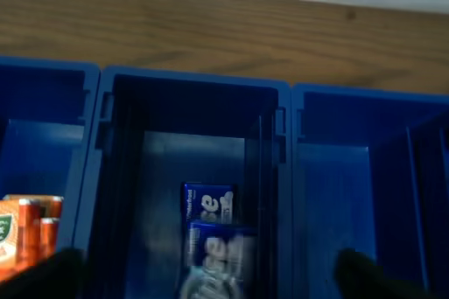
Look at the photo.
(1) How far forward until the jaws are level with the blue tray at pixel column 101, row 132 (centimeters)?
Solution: 5.9 centimeters
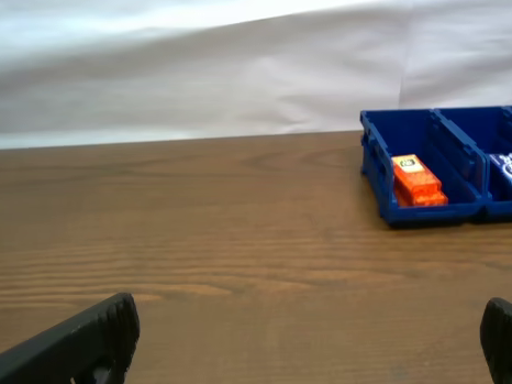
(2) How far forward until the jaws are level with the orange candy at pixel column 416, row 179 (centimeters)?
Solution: 29.6 centimeters
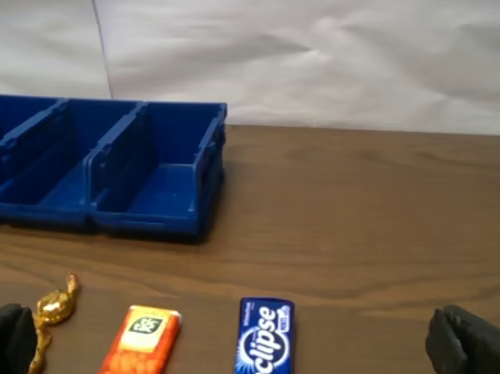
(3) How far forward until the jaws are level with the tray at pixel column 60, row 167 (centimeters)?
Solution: 35.2 centimeters
